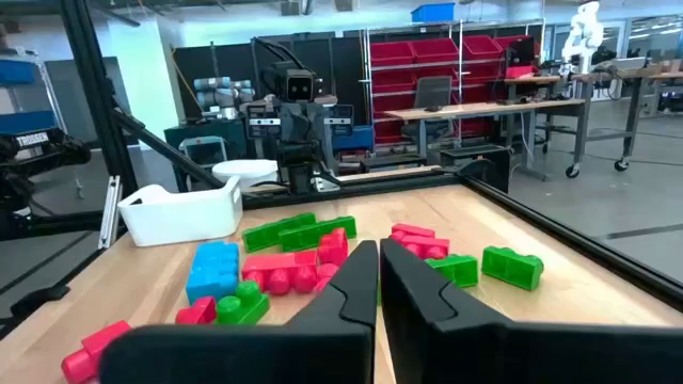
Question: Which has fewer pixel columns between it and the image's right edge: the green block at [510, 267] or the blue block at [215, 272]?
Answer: the green block

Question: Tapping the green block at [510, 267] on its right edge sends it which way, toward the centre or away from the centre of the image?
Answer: toward the centre

